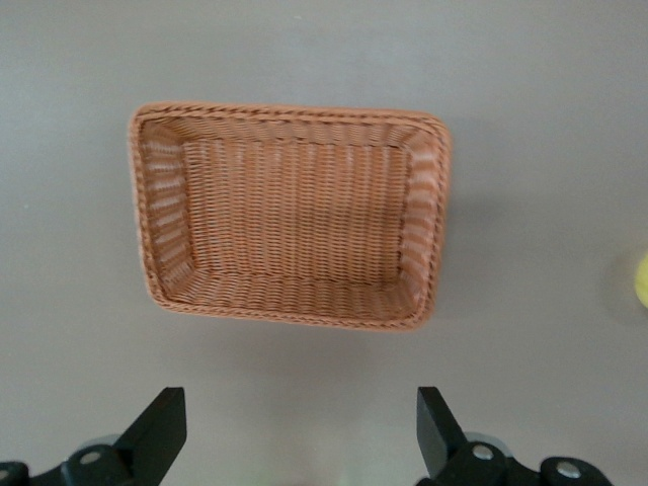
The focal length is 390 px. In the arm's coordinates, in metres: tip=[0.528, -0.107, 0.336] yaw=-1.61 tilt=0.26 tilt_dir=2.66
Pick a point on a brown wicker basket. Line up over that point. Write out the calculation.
Brown wicker basket: at (281, 213)
Spot straight below the gripper: (348, 211)
Offset right in the picture ≈ -0.083 m
Offset up in the picture ≈ -0.001 m
Picture right, in the arm's axes = (cos(yaw), sin(yaw)) = (cos(-1.61), sin(-1.61)) = (-0.039, -0.999)
Picture up, in the arm's axes = (-sin(yaw), cos(yaw)) = (0.999, -0.039)
Move = offset right * picture right + offset up * picture up = -0.083 * (-0.039, -0.999) + (-0.001) * (0.999, -0.039) = (0.002, 0.083) m
Goal = tip + move = (0.528, -0.107) + (0.002, 0.083) = (0.530, -0.024) m
Length of the move = sqrt(0.002^2 + 0.083^2) = 0.083 m
Lined up before the move (within 0.02 m)? 0.083 >= 0.02, so no
